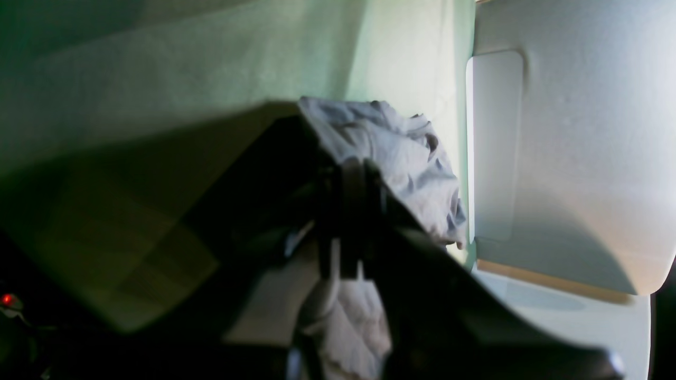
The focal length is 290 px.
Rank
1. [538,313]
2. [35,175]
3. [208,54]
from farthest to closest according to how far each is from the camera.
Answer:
1. [538,313]
2. [208,54]
3. [35,175]

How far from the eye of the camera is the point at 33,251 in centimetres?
12.9

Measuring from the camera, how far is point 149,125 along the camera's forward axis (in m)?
0.164

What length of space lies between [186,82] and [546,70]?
2.265 feet

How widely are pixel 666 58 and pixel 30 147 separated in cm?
83.0

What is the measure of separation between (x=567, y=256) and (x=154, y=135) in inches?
39.48

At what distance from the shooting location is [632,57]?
1.686ft

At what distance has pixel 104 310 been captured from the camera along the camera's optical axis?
153mm

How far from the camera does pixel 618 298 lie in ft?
2.602

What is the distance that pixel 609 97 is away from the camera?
562 millimetres

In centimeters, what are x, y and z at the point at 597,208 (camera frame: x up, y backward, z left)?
(-3.7, -69.0, -61.6)

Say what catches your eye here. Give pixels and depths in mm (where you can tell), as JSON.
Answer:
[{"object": "t-shirt", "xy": [401, 158]}, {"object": "table", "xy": [212, 80], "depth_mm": 191}, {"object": "white panel", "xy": [570, 148], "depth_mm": 647}]

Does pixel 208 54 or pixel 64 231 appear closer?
pixel 64 231

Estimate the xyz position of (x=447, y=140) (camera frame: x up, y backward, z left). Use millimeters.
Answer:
(107, -578, -208)

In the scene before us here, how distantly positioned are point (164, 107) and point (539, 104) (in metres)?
0.727

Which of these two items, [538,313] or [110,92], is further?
[538,313]

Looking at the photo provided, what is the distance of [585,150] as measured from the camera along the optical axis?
0.634 meters

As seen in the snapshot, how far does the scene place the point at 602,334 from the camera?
0.758 meters
